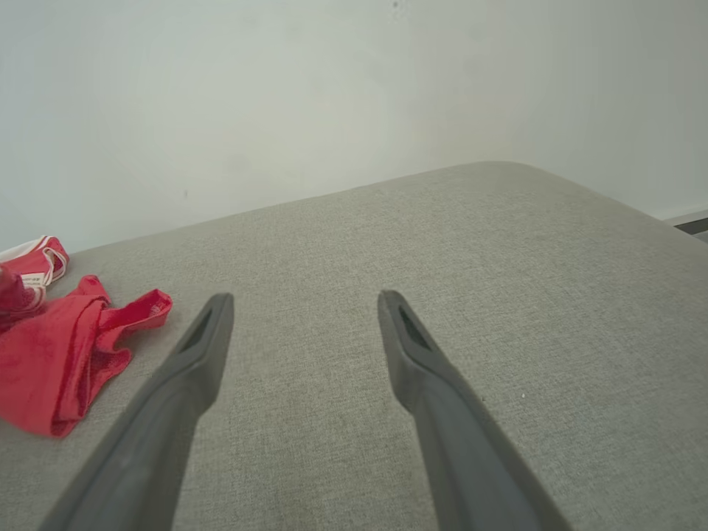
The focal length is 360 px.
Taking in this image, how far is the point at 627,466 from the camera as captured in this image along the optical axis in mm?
157

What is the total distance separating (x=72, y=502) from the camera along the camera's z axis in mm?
47

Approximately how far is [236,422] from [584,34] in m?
0.732

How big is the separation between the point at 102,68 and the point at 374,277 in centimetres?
51.3

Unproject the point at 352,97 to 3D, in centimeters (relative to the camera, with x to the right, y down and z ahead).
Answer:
(-0.3, -25.7, 57.4)

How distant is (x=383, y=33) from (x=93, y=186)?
0.505 meters

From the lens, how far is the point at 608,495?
14.8cm

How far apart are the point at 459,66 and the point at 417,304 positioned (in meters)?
0.484

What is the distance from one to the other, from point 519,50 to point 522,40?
1.4 cm

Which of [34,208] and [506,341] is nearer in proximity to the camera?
[506,341]

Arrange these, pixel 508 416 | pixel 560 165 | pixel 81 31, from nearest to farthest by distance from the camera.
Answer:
pixel 508 416
pixel 81 31
pixel 560 165

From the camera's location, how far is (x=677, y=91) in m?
0.668

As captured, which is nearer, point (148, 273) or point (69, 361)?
point (69, 361)

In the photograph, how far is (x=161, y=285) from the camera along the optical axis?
0.304 m

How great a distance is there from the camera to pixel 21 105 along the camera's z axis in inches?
18.89

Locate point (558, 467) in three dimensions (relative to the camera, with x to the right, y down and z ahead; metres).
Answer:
(0.091, 0.090, 0.159)

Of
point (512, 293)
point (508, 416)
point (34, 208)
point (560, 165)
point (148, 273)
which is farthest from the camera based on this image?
point (560, 165)

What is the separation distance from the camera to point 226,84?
0.530 metres

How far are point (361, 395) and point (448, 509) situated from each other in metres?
0.137

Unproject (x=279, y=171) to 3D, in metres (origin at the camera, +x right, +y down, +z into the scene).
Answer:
(-0.123, -0.156, 0.601)

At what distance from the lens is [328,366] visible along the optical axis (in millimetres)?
212

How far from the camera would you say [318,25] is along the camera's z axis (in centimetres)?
52.3
